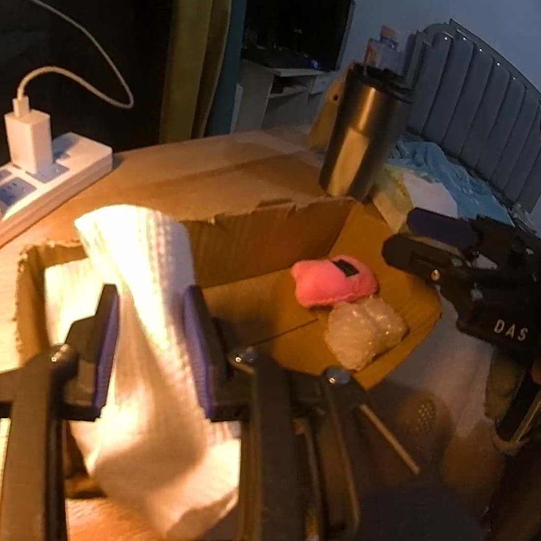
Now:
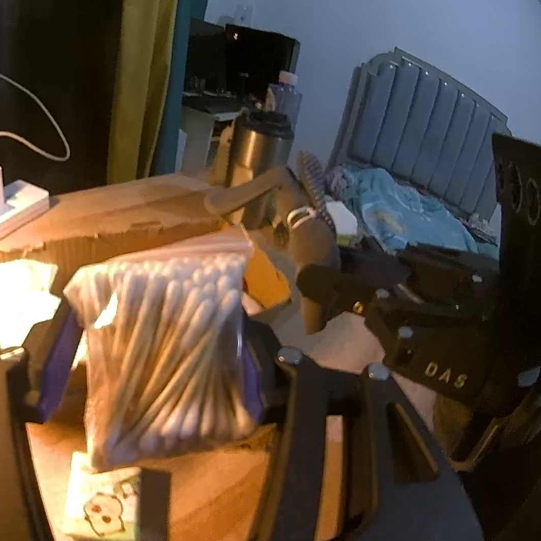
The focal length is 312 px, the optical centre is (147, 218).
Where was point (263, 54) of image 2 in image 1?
[318, 10]
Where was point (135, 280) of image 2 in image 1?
moved
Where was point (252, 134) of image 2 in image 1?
[371, 93]
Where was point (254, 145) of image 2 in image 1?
[371, 107]
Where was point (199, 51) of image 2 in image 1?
[252, 3]
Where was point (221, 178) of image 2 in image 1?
[324, 141]
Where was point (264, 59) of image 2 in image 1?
[319, 15]
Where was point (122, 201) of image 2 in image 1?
[203, 162]
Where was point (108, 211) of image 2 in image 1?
[189, 175]
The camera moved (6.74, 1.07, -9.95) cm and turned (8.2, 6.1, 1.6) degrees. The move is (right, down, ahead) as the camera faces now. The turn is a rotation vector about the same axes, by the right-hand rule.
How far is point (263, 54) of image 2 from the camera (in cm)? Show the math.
In image 1: (318, 10)
Lens distortion: too large to triangulate
Depth ≈ 150.3 cm
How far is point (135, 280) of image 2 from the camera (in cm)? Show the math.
In image 1: it moved, so can't triangulate
Depth ≈ 9.7 cm
